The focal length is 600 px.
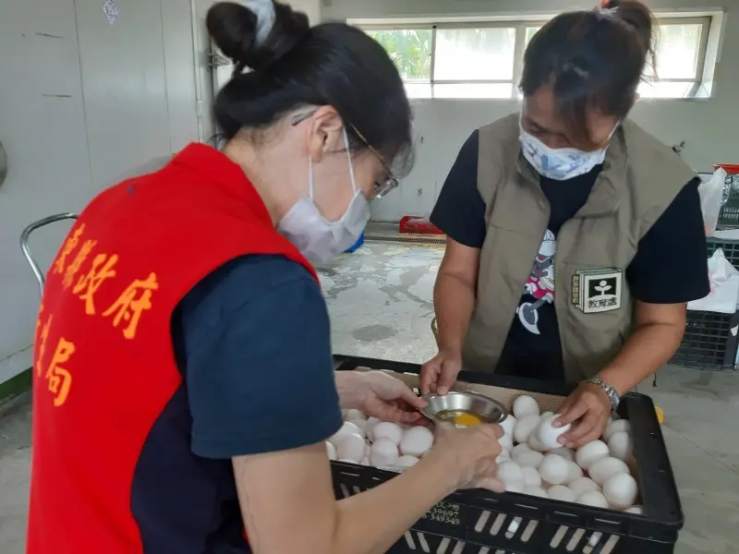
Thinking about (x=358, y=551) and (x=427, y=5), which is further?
(x=427, y=5)

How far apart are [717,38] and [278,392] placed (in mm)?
5950

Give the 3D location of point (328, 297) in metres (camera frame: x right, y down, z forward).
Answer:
(-0.28, 0.14, 4.05)

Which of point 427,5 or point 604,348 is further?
point 427,5

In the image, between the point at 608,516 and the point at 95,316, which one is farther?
the point at 608,516

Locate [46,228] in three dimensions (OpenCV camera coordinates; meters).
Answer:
(-1.44, -0.22, 2.65)

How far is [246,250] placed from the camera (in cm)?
50

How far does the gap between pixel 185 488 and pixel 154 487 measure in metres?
0.03

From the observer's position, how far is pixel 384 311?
3801mm

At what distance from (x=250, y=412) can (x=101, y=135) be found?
2.83 metres

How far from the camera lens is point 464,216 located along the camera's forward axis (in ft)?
4.32

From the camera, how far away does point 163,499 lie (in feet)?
1.83

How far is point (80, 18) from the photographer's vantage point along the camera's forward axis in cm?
272

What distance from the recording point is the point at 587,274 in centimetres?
118

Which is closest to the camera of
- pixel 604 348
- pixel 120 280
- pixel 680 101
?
pixel 120 280

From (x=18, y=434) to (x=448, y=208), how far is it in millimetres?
1967

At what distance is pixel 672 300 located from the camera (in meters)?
1.16

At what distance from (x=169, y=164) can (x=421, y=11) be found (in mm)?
5504

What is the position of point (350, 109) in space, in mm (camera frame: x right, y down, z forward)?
(-20, -174, 617)

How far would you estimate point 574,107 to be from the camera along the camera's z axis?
1004 mm

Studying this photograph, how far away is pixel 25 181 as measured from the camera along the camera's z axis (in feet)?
8.12

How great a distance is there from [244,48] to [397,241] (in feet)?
16.8

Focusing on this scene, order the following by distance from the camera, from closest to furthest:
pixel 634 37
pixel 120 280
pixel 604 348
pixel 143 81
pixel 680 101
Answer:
pixel 120 280 < pixel 634 37 < pixel 604 348 < pixel 143 81 < pixel 680 101
